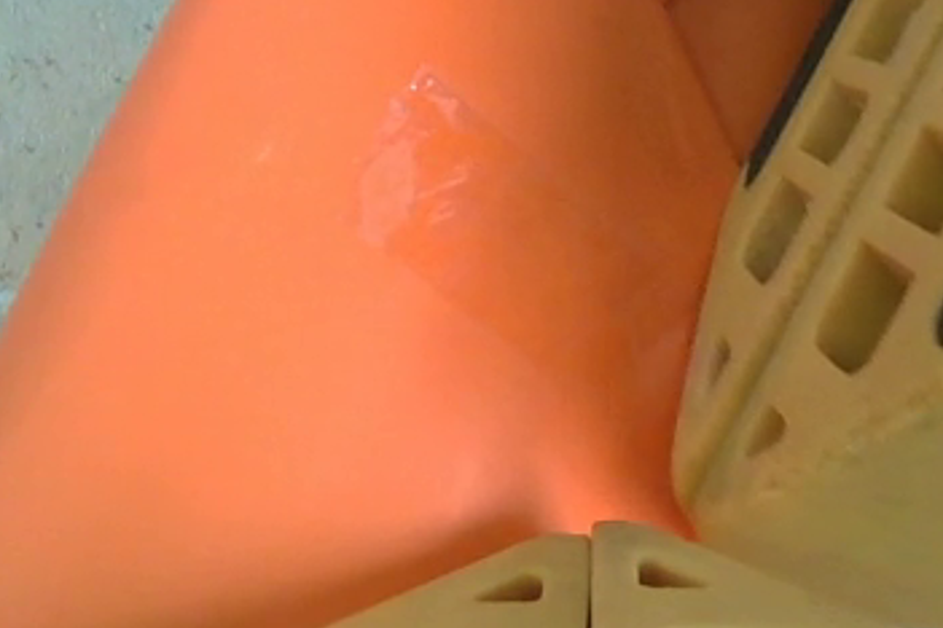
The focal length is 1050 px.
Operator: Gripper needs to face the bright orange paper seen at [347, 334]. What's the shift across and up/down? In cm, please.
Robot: 2.1cm to the left, 2.0cm up.
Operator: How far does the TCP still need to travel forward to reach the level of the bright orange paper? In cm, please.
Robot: 0.8cm.
